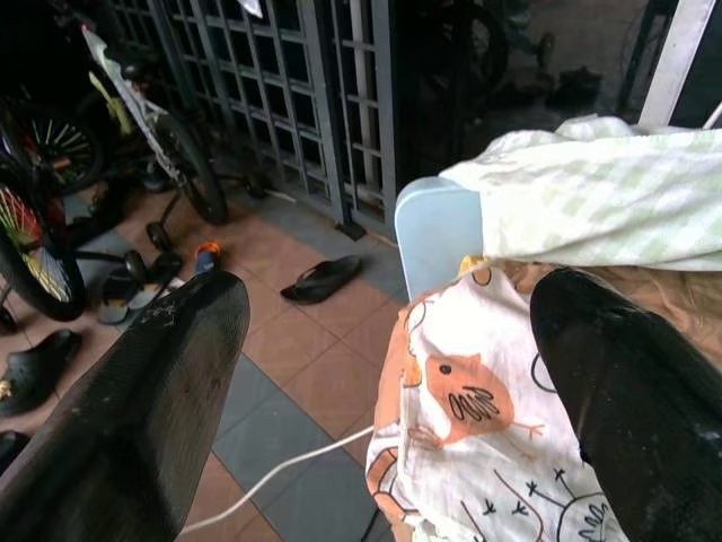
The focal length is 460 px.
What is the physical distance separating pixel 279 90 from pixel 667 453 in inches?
47.21

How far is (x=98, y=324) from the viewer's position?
107.4 centimetres

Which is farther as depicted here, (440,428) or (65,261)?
(65,261)

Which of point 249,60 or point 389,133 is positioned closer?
point 389,133

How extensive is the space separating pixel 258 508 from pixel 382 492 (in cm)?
62.7

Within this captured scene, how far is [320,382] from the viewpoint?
91.9 cm

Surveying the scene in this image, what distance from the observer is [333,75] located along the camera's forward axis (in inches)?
39.07

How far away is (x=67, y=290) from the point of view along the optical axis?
1059 mm

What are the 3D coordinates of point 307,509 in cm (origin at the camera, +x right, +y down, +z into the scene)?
(-9.6, 39.8, 75.6)

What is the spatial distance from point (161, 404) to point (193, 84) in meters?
1.522

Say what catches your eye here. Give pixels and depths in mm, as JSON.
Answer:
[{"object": "printed garment", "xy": [474, 418], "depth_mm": 232}]

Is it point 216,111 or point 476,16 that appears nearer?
point 476,16

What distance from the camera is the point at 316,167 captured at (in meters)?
1.178

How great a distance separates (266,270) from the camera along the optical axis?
1141 mm

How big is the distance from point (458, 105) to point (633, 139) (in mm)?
739

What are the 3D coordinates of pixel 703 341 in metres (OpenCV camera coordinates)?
(0.177, 0.038, 0.240)

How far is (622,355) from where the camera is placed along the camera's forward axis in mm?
71

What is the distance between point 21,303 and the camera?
1147 millimetres
